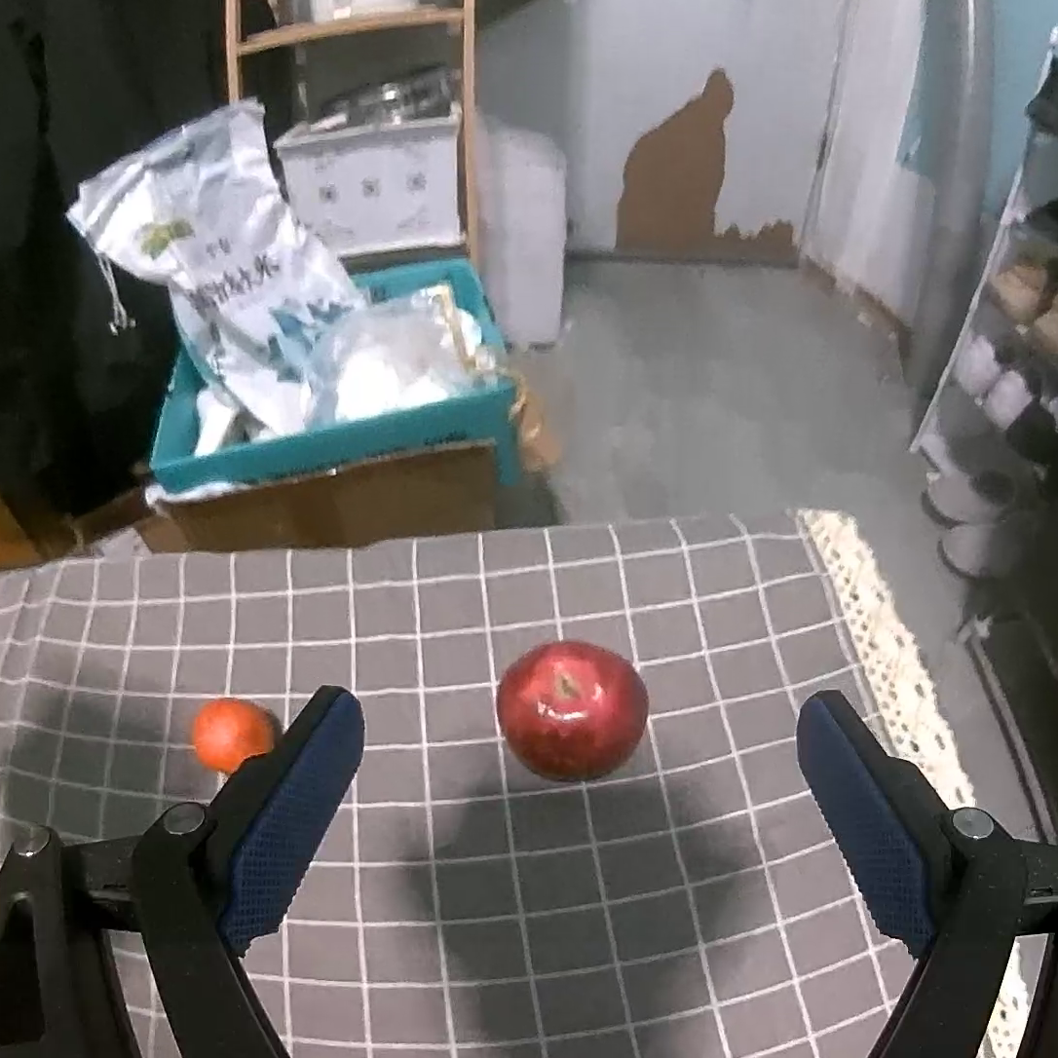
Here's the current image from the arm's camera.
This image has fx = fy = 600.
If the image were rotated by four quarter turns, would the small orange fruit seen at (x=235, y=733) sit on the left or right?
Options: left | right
left
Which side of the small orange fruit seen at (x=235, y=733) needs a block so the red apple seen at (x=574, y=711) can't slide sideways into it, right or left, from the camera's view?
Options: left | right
right
